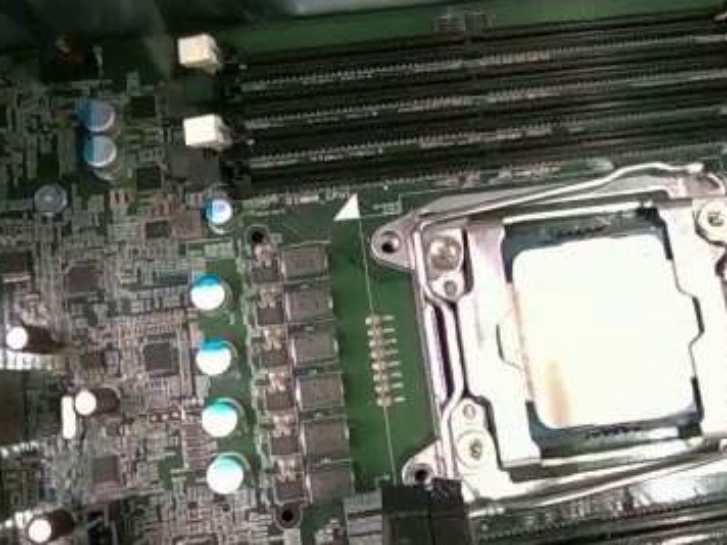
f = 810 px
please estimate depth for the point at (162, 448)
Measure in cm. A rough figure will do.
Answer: 19 centimetres
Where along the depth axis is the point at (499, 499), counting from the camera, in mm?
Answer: 194 millimetres
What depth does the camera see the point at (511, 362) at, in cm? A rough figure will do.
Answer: 19 centimetres
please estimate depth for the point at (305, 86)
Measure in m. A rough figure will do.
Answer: 0.20 metres
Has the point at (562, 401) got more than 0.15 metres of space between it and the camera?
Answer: Yes
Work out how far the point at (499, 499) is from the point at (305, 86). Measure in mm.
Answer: 111 millimetres
